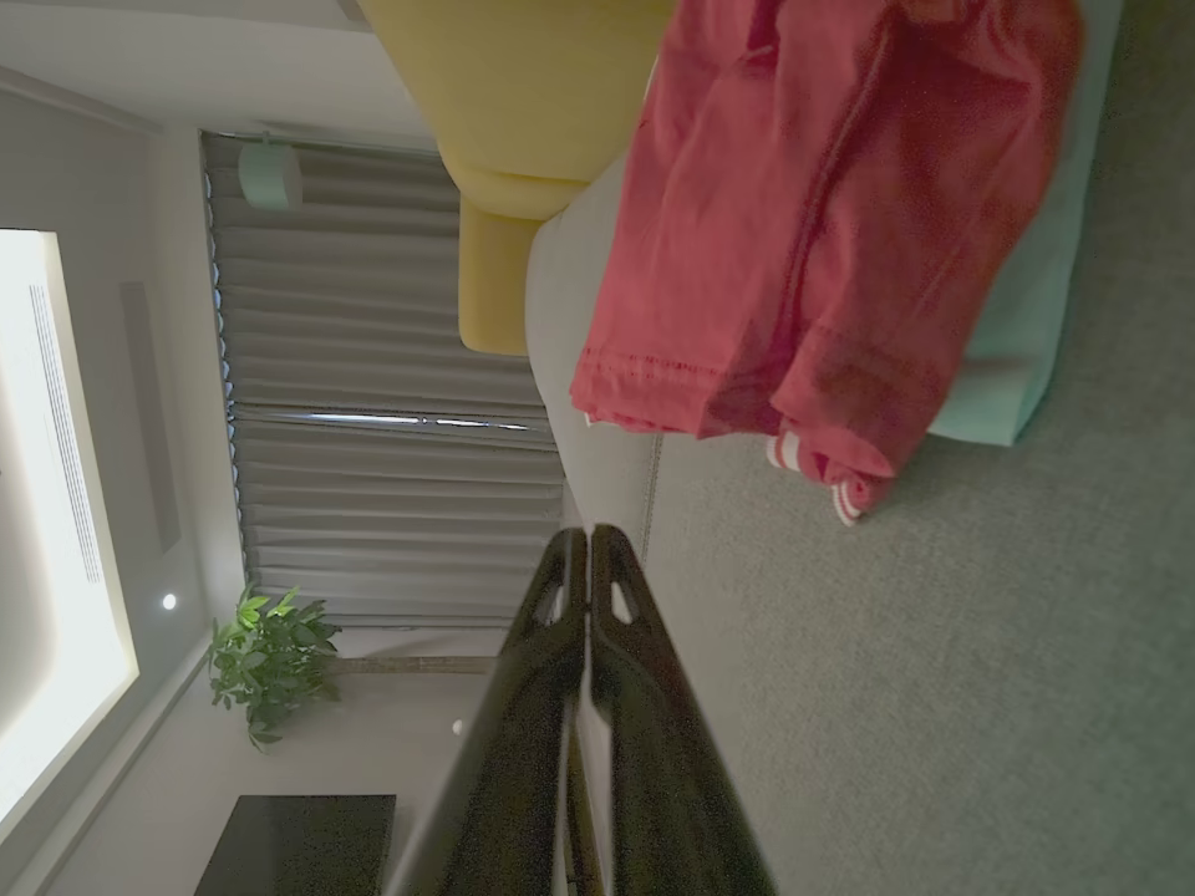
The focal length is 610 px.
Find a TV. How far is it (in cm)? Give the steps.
Pixel: (301, 848)
Endpoints: (217, 845), (388, 845)
Size in pixels = 388 - 217 = 171 px
Physical size ≈ 70.3 cm
Depth = focal length * physical size / size in pixels = 610 * 70.3 / 171 = 250.8 cm
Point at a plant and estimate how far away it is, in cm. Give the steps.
Pixel: (274, 651)
Endpoints: (213, 698), (321, 620)
Size in pixels = sqrt((321 - 213)^2 + (698 - 620)^2) = 133 px
Physical size ≈ 68.2 cm
Depth = focal length * physical size / size in pixels = 610 * 68.2 / 133 = 312.8 cm
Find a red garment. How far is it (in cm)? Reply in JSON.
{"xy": [844, 147], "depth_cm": 11.9}
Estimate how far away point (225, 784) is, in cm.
288.6
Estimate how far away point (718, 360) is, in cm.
15.0
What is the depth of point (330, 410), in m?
3.691
